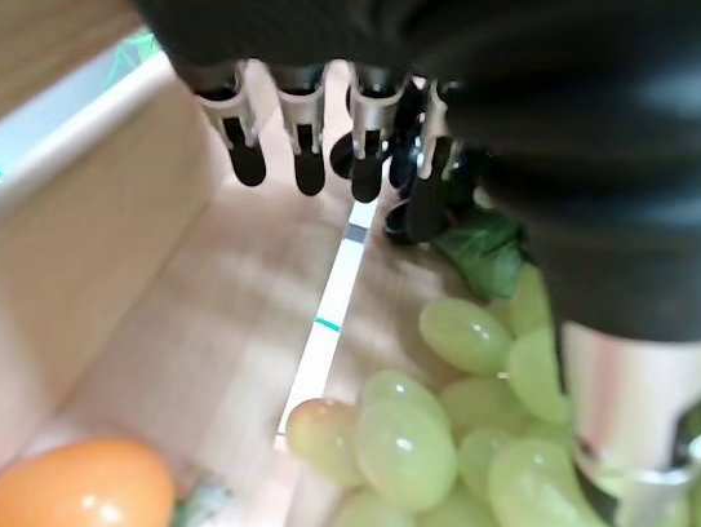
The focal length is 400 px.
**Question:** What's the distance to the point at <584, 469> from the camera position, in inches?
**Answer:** 3 inches

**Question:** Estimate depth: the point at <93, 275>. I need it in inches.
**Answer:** 6 inches

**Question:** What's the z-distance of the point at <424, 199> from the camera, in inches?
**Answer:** 7 inches

